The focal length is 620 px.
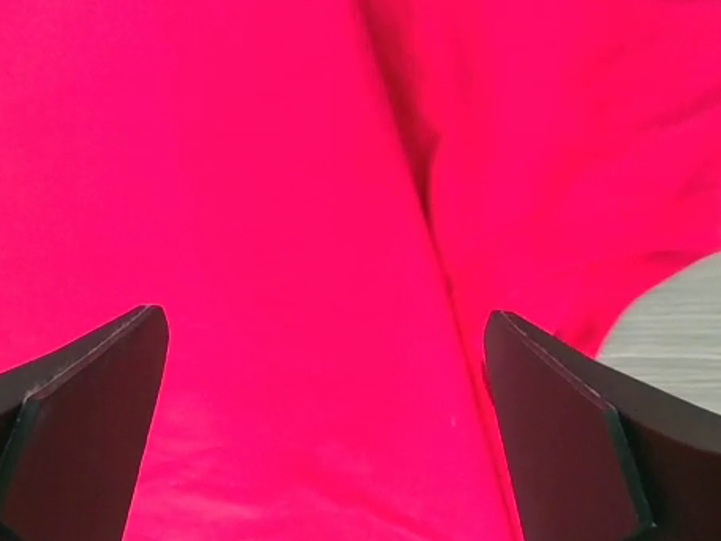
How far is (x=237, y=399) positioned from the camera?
34.5 cm

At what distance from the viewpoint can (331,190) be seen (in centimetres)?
29.9

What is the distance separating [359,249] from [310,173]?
1.73 inches

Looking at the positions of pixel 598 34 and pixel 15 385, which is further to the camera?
pixel 598 34

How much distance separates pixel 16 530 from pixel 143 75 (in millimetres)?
271

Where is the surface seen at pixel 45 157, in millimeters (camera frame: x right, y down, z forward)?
(-176, -63, 333)

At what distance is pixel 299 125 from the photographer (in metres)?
0.29

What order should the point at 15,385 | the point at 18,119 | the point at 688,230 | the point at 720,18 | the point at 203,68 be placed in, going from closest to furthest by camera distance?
1. the point at 15,385
2. the point at 720,18
3. the point at 688,230
4. the point at 203,68
5. the point at 18,119

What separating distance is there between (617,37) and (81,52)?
257 mm

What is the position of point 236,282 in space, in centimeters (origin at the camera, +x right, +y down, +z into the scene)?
(-6.6, 0.6, 32.6)

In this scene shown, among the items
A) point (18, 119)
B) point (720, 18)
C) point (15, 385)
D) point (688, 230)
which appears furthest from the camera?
point (18, 119)

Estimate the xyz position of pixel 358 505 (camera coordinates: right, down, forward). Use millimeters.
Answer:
(-2, 128, 343)

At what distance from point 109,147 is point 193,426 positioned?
16.4 cm

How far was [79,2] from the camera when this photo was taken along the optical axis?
0.994ft

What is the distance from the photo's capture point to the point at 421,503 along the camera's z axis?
333 millimetres

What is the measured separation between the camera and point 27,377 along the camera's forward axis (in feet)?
0.31

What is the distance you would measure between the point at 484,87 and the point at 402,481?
203 millimetres

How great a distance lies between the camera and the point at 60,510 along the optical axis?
0.09 metres

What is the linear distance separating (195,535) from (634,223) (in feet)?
1.01

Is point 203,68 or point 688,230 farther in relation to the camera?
point 203,68

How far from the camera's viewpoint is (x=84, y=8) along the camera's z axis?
303 mm

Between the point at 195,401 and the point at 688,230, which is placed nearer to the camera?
the point at 688,230

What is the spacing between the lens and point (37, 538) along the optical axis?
8.6cm
